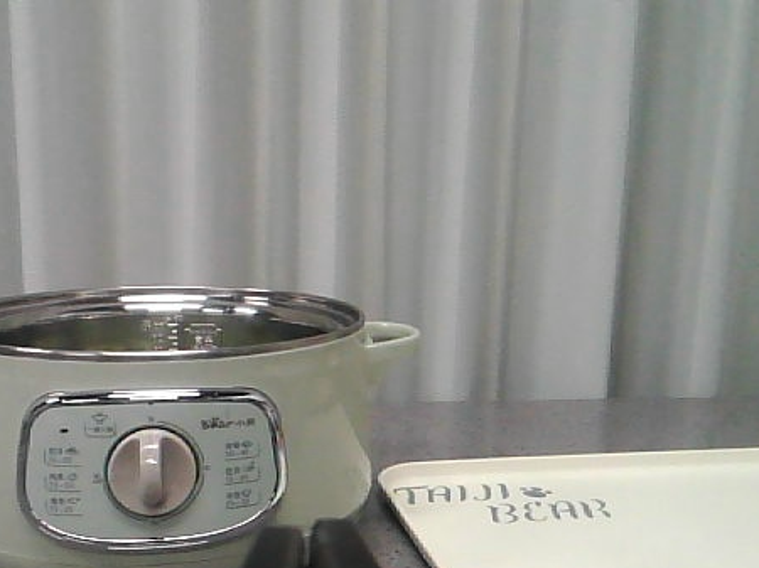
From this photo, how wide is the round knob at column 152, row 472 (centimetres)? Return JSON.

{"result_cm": 3.9}

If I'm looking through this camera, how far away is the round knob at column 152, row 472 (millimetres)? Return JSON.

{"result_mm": 355}

